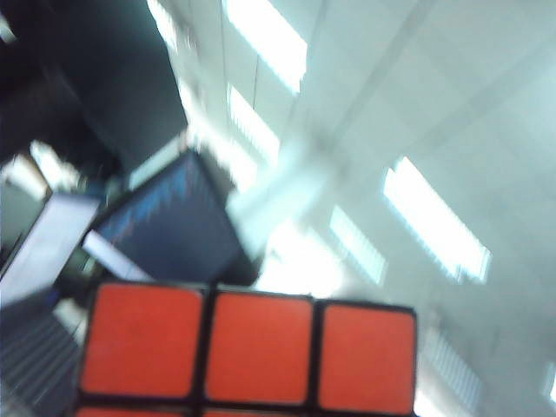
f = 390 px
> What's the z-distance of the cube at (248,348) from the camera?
0.08 m
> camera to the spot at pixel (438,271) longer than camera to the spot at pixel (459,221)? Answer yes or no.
yes
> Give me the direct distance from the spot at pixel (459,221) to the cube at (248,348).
3.36 m
